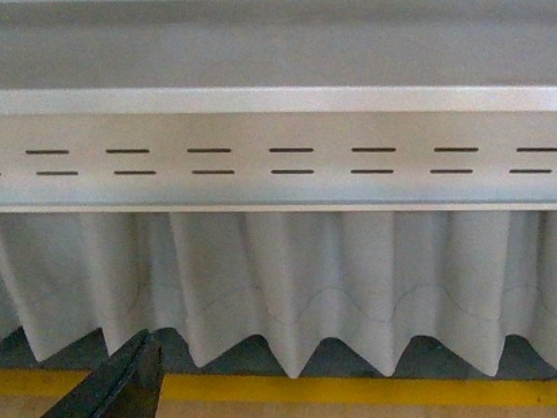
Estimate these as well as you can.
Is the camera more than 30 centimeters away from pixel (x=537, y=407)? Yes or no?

yes

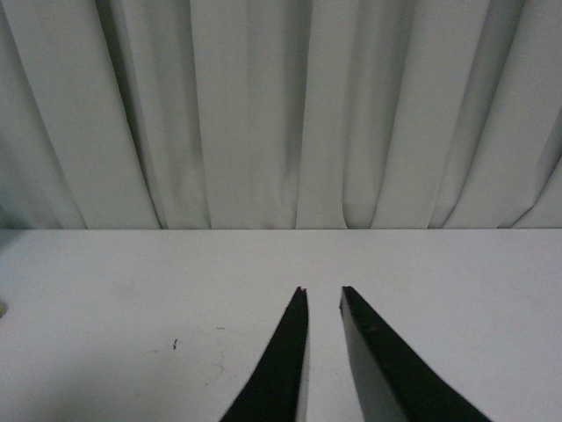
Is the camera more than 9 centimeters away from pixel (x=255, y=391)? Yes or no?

no

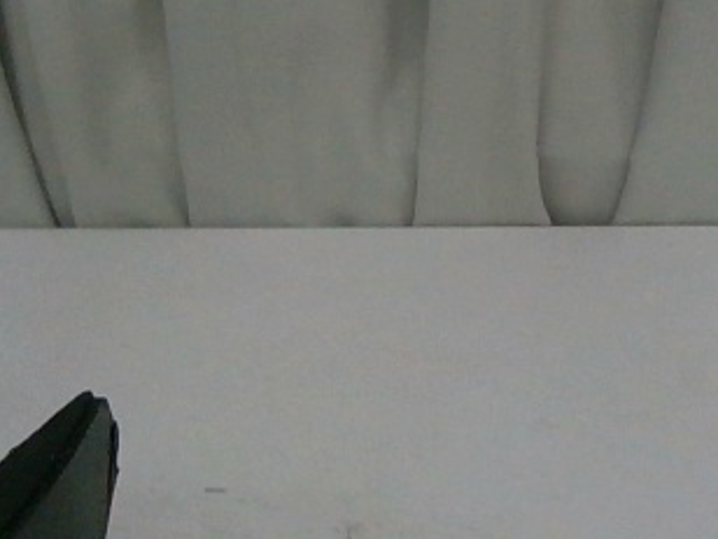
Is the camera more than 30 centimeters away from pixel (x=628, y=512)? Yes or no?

yes

